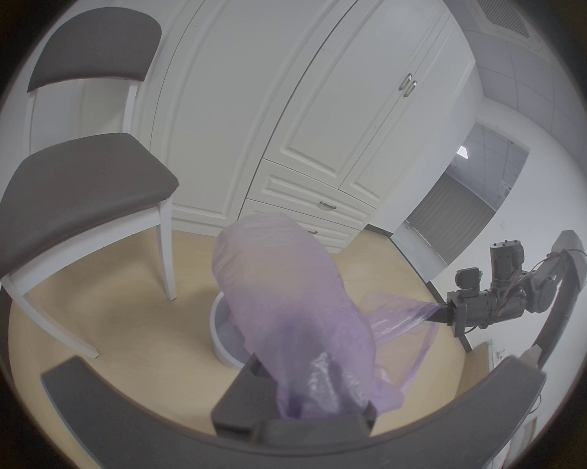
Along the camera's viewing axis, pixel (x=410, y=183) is 167.5 centimeters out.
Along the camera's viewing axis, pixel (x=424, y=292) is 154.6 centimeters out.
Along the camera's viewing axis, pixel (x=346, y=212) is 87.6 centimeters out.
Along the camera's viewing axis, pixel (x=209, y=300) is 51.6 centimeters out.
